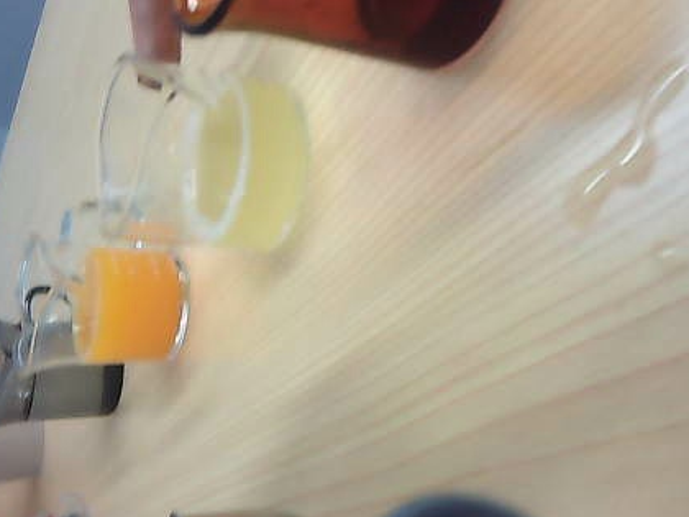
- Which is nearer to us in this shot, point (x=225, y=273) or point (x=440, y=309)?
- point (x=440, y=309)
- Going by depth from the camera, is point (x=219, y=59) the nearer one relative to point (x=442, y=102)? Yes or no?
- no
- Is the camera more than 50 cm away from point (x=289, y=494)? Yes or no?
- no
